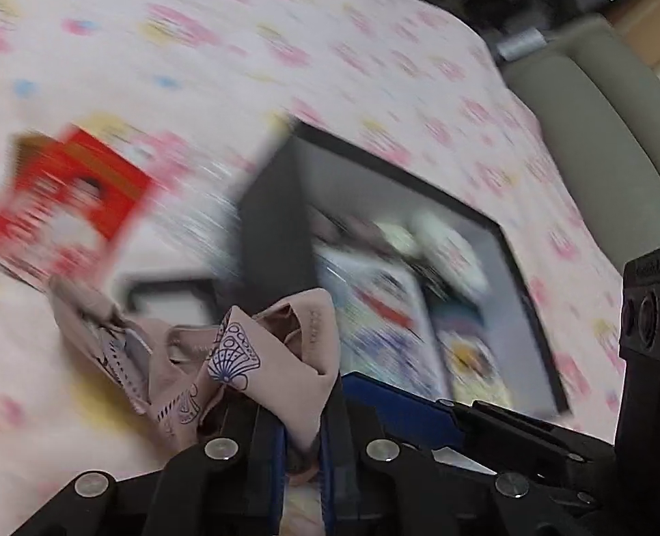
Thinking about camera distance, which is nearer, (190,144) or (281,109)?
(190,144)

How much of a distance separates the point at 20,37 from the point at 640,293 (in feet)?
1.499

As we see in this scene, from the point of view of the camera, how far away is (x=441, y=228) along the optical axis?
1.411 ft

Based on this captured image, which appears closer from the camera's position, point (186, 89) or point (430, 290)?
point (186, 89)

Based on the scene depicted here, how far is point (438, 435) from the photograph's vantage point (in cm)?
15.6

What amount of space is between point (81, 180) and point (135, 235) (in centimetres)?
5.9

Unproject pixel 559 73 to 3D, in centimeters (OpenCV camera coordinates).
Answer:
(79.8, -65.3, 116.7)

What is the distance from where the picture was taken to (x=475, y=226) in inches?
18.15

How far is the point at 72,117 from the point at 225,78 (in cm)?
18.7

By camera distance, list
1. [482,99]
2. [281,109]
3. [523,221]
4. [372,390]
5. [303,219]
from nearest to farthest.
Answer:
[372,390]
[303,219]
[281,109]
[523,221]
[482,99]

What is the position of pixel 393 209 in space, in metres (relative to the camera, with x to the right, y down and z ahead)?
(0.063, -0.058, 0.409)

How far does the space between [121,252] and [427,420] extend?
0.723ft

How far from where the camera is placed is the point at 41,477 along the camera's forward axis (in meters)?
0.159

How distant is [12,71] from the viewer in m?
0.241

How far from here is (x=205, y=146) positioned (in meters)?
0.357

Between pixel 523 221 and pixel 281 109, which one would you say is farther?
pixel 523 221

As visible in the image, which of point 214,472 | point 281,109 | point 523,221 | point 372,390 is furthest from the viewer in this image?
point 523,221

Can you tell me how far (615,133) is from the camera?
0.999 metres

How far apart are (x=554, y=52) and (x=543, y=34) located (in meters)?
0.085

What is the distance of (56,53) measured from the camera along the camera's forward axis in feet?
0.917

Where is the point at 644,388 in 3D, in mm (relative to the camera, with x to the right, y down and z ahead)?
(99, 37, 100)

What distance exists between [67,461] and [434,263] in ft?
1.214

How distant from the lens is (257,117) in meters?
0.418
